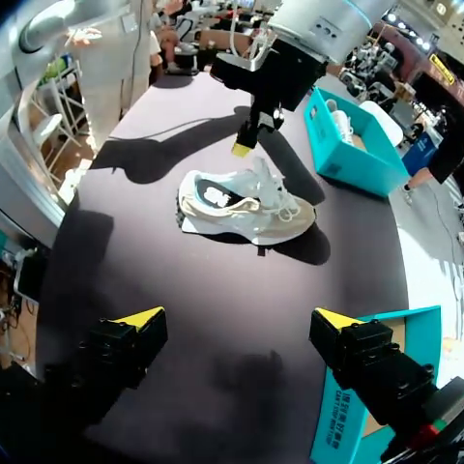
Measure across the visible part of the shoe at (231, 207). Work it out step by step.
Real size ≈ 21.8 cm
Edge pixels: (185, 217), (293, 195)
Size in pixels = sqrt((293 - 185)^2 + (217 - 195)^2) = 110 px
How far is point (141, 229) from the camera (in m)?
0.39
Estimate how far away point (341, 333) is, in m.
0.07
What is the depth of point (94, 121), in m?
0.77
